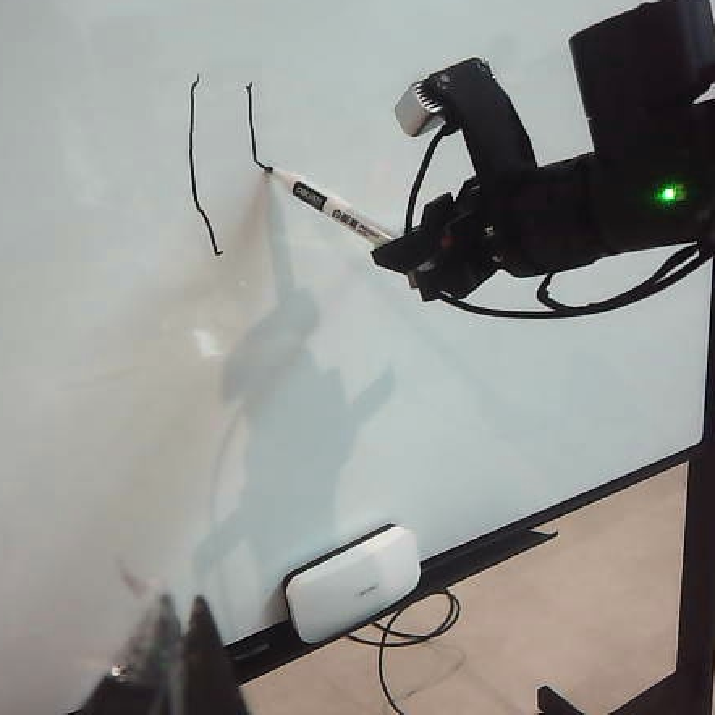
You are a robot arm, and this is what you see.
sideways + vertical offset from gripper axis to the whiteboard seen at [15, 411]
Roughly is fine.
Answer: left by 15 centimeters / down by 21 centimeters
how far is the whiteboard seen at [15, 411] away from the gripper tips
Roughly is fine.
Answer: ~44 centimeters
